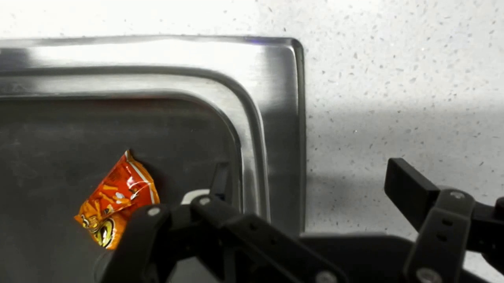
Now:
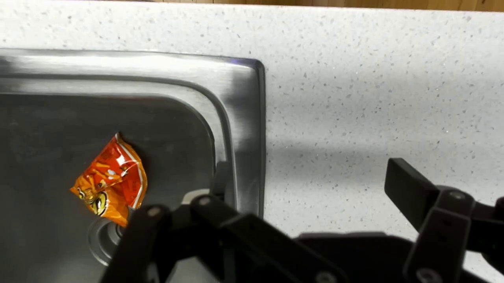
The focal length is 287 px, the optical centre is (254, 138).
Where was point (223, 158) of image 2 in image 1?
[252, 168]
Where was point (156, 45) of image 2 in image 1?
[170, 27]
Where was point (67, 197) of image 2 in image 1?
[71, 227]
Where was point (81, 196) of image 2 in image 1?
[85, 225]
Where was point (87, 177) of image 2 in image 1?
[93, 202]
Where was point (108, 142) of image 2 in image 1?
[117, 161]
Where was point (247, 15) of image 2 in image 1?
out of view
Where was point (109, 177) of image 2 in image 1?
[117, 201]
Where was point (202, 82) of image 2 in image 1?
[226, 70]
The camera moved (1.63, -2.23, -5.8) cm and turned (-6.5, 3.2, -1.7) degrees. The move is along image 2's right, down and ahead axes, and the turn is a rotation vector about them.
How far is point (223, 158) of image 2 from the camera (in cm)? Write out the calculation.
In image 1: (252, 168)
Lens distortion: small
Corrected for the turn = (252, 168) rotated by (6.5, -3.2, 1.7) degrees = (236, 135)
Parallax in y = 135 − 158 = -23 px
Pixels from centre = 135 − 138 = -3 px
Depth = (focal length × move down − pixels from centre × move ahead) / parallax = (287 × (-2.23) − (-3) × (-5.8)) / (-23) = (-640.01 − 17.4) / (-23) = -657.41 / (-23) = 28.6 cm
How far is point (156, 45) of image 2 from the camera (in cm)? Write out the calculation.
In image 1: (170, 27)
Lens distortion: small
Corrected for the turn = (170, 27) rotated by (6.5, -3.2, 1.7) degrees = (151, -18)
Parallax in y = -18 − 45 = -63 px
Pixels from centre = -18 − 138 = -156 px
Depth = (focal length × move down − pixels from centre × move ahead) / parallax = (287 × (-2.23) − (-156) × (-5.8)) / (-63) = (-640.01 − 904.8) / (-63) = -1544.81 / (-63) = 24.5 cm
